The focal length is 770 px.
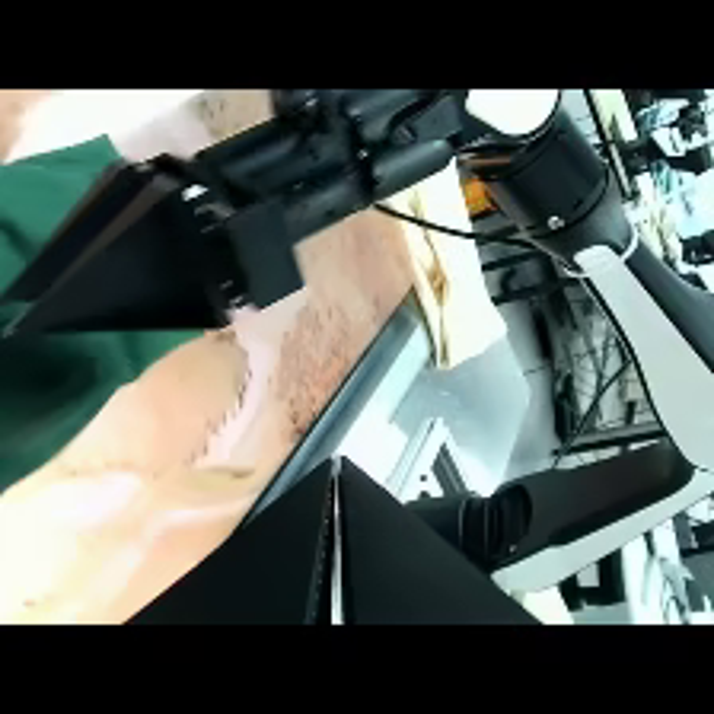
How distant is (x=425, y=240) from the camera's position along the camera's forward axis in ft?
3.204

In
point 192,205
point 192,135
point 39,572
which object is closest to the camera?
point 192,205

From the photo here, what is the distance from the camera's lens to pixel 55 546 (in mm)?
478

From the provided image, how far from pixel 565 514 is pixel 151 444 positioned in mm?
354

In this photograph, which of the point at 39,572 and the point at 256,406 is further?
the point at 256,406

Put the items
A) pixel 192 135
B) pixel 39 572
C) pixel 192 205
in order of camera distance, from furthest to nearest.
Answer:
pixel 192 135
pixel 39 572
pixel 192 205

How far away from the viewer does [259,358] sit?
0.698 meters

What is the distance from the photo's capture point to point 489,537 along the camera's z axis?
2.356 ft

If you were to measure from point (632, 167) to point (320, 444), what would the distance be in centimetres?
200.6

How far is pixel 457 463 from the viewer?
931mm

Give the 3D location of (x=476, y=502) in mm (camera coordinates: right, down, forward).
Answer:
(140, 130, 747)

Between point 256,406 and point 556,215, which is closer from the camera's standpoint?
point 556,215

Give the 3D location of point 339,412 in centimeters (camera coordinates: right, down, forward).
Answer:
(0.7, 4.5, 78.6)

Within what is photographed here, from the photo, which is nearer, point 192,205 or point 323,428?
point 192,205

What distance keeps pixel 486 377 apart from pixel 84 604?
0.746 meters

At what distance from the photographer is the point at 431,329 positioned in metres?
0.976

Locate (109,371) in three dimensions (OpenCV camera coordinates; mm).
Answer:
(-156, 1, 536)

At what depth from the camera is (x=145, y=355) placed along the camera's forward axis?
56.9cm

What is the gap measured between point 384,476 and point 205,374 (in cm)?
26.7

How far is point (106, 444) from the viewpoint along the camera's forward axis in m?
0.529

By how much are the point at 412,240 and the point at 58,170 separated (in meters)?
0.519

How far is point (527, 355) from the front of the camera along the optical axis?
3.238m

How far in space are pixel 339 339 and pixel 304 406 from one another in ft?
0.354
